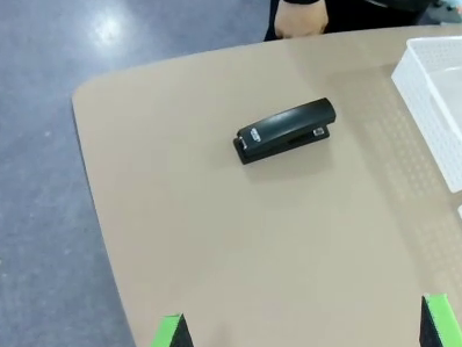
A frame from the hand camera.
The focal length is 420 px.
How long is the black stapler at x=297, y=127 at its longest point in millimeters? A rough figure will do.
Answer: 118 mm
